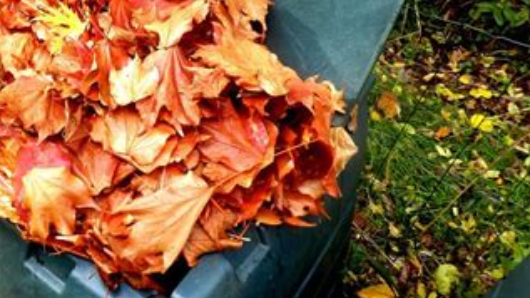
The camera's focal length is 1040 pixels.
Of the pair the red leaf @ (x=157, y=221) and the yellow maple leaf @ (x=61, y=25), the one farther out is the yellow maple leaf.
